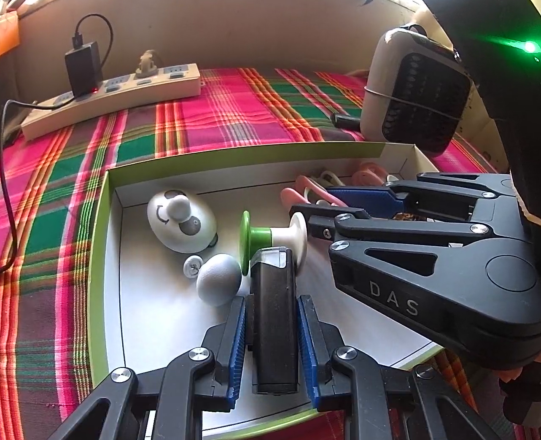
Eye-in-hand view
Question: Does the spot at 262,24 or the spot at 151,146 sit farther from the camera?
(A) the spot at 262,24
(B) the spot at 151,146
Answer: A

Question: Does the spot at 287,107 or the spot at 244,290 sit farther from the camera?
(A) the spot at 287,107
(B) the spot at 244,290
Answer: A

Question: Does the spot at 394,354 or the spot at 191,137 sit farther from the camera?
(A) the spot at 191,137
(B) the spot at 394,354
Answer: A

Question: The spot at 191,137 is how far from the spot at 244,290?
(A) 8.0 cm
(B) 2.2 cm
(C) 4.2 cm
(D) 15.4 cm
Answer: D

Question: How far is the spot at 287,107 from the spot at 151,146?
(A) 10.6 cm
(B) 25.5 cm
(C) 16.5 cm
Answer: C

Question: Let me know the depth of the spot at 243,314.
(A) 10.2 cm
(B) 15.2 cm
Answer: A

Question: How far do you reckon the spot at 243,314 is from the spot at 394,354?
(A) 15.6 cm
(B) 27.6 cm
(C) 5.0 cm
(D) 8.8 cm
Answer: D

